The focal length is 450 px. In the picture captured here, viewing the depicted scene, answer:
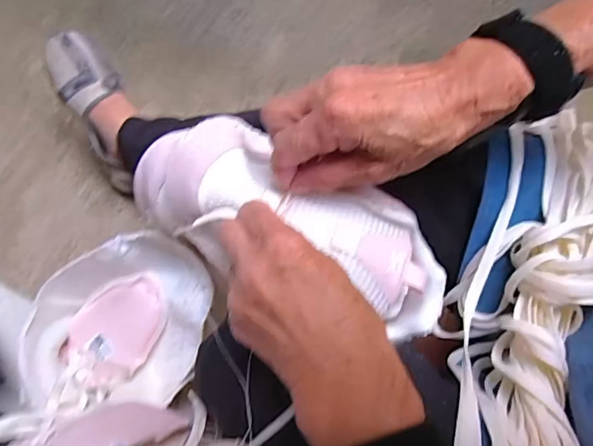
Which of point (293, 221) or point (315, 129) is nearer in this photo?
point (315, 129)

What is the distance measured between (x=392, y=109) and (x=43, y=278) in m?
0.582

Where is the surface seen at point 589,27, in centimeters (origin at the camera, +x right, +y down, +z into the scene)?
(14.7, -9.8, 25.0)

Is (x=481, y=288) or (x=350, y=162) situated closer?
(x=350, y=162)

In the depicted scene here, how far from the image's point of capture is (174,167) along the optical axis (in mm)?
312

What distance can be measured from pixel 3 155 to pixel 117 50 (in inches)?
10.12

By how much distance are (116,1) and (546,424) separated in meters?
0.848

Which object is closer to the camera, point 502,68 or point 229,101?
point 502,68

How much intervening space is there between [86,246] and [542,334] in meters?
0.592

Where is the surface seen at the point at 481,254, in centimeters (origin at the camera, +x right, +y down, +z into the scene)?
(13.4, 2.3, 34.7)

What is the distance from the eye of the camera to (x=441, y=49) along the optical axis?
83.6 centimetres

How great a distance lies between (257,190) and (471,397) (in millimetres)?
196

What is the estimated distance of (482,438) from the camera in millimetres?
289

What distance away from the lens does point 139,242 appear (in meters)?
0.377

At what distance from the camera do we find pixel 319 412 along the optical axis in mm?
208

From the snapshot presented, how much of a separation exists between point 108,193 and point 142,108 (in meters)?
0.162

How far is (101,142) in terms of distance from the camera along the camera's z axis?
59.7 centimetres

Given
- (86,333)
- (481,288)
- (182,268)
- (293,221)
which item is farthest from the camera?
(86,333)

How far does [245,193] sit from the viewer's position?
0.305m

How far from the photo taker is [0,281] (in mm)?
624

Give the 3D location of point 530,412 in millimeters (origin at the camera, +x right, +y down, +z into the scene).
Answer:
(146, 119, 296)

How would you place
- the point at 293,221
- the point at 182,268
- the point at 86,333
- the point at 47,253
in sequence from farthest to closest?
the point at 47,253 > the point at 86,333 > the point at 182,268 > the point at 293,221

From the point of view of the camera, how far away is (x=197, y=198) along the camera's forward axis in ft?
0.990
